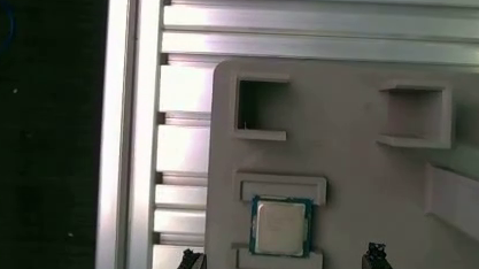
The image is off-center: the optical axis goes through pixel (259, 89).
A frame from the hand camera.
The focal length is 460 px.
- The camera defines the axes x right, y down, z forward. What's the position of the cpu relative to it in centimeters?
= (1.4, 8.5, 28.2)
